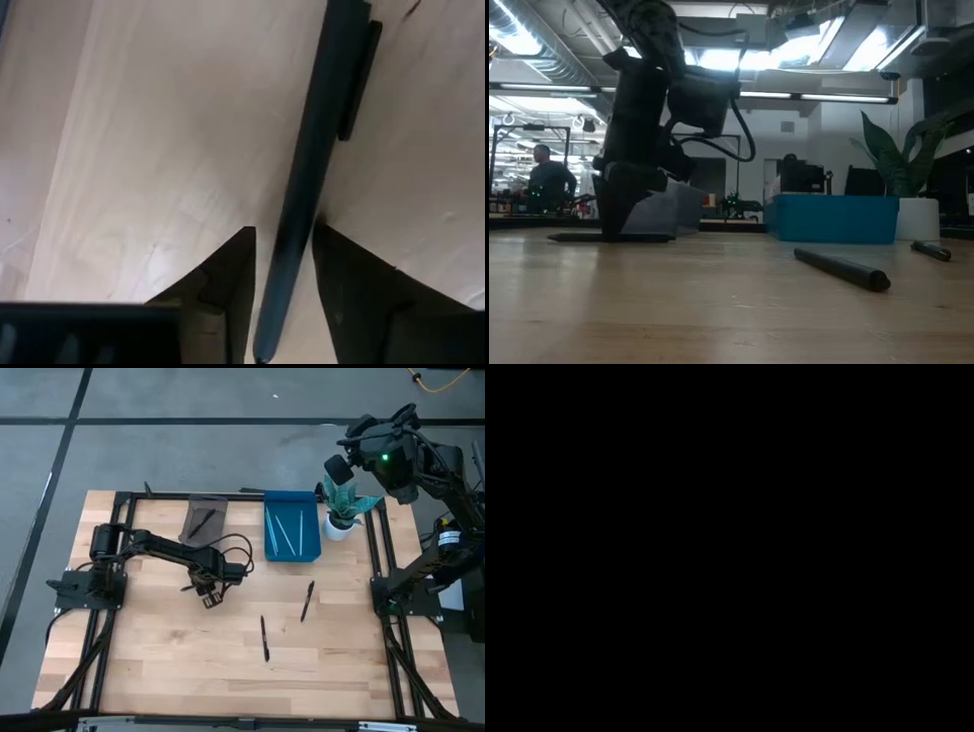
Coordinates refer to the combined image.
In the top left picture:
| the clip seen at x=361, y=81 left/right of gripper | right |
